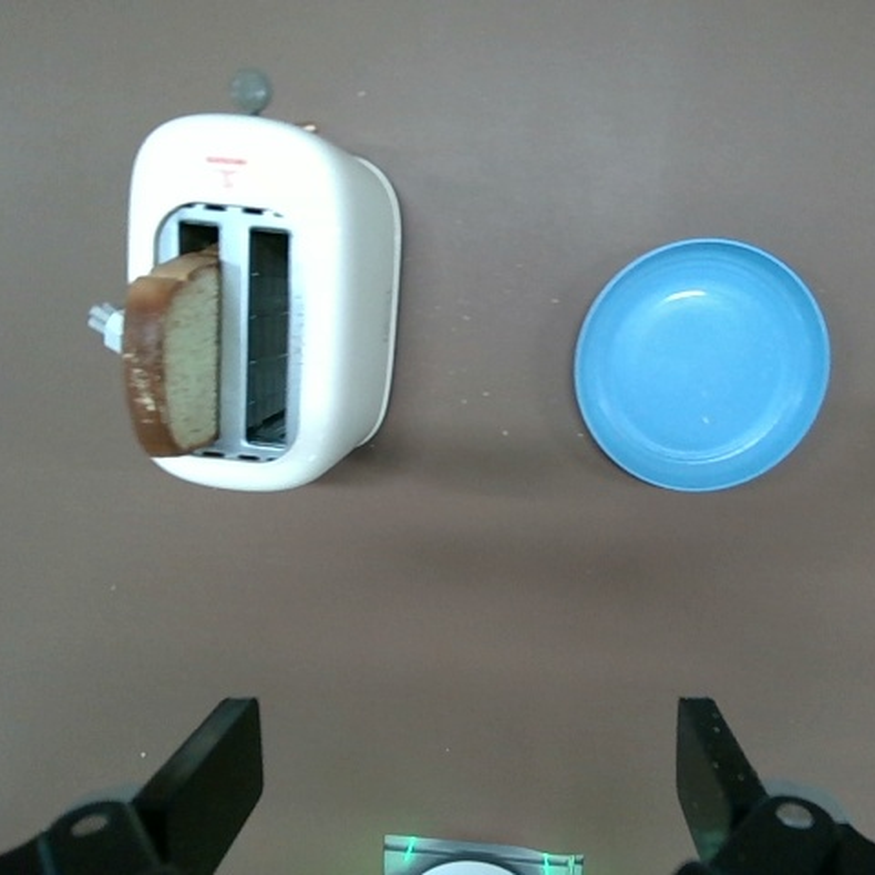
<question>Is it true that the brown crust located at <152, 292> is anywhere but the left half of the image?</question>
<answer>no</answer>
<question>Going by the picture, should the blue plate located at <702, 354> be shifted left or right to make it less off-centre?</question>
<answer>left</answer>
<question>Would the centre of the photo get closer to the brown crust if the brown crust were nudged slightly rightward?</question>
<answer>yes</answer>
